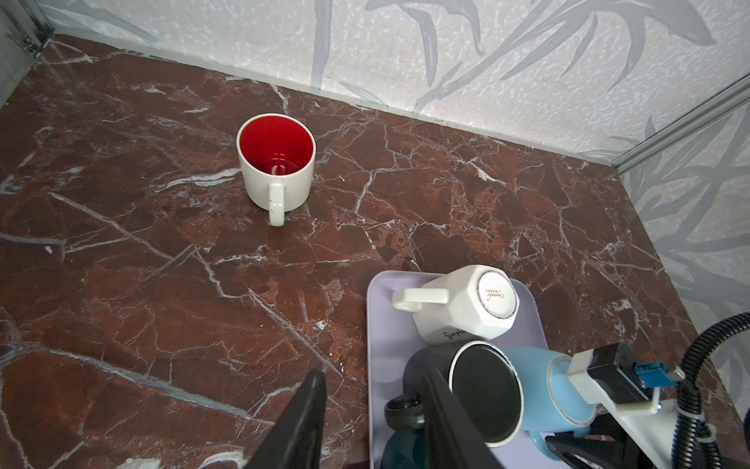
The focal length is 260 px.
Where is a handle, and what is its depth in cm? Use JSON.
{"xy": [407, 300], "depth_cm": 29.7}
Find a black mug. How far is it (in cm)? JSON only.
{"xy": [475, 367], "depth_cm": 24.8}
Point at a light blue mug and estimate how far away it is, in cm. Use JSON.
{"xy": [556, 409], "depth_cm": 24.9}
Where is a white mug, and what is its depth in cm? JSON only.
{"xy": [274, 139], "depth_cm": 33.6}
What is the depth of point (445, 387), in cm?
8.1
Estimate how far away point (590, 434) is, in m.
0.263
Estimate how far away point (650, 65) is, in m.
0.494
